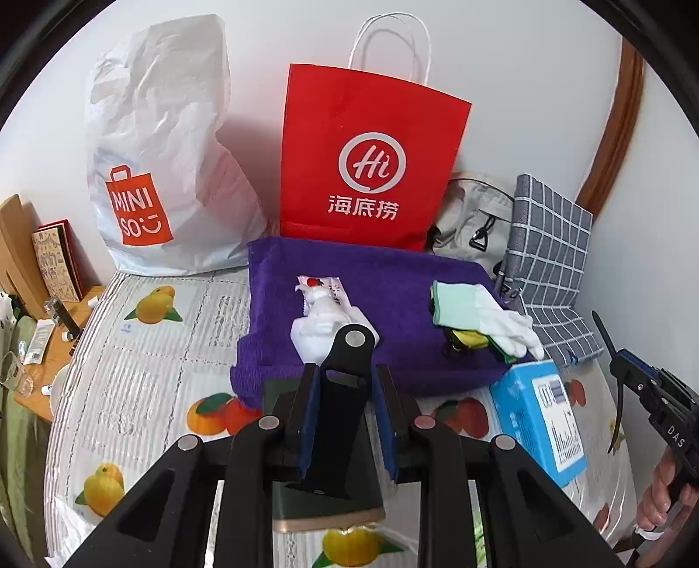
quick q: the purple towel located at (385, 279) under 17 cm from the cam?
No

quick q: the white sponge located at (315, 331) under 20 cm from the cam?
No

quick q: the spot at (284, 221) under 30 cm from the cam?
No

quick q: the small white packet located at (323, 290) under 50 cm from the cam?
Yes

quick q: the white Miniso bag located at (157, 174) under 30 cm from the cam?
Yes

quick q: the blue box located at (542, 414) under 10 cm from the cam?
No

